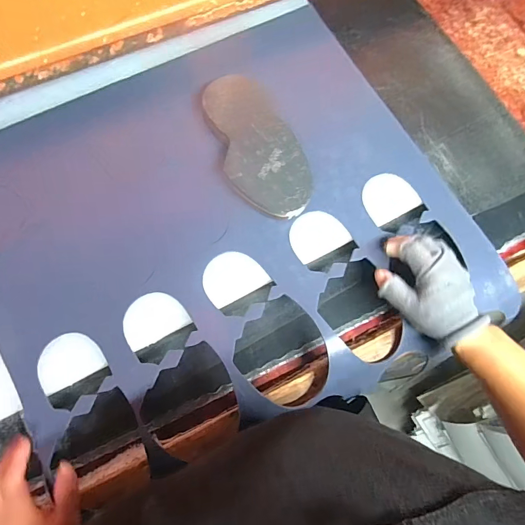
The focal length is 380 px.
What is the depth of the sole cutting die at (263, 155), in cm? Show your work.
Endpoints: (217, 78), (294, 218)
Actual span ~ 19.7 cm
Apparent span = sqrt((294 - 217)**2 + (218 - 78)**2) = 160 px
Distance = focal length * actual span / apparent span = 380 * 19.7 / 160 = 46.8 cm
